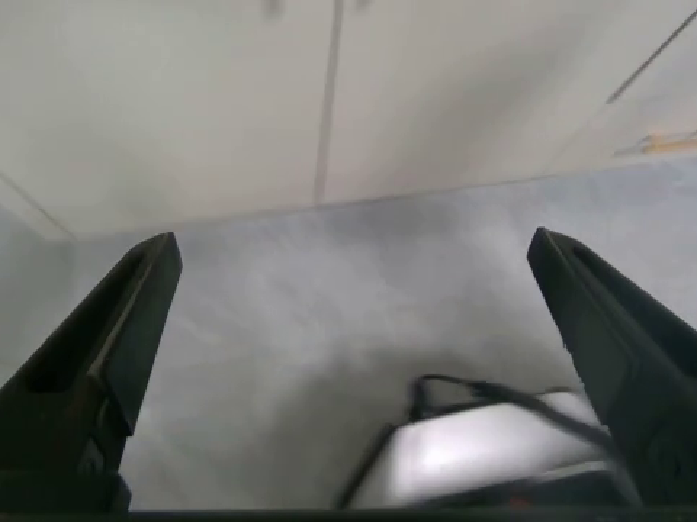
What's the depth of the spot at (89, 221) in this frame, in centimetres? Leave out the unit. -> 69.5
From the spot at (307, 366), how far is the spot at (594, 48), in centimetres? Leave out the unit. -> 63.0
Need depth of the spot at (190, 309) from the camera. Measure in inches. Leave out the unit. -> 33.2
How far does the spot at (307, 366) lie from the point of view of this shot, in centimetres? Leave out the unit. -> 83.3
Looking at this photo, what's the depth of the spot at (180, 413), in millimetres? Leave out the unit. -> 778
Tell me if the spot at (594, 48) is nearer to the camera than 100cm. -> Yes.
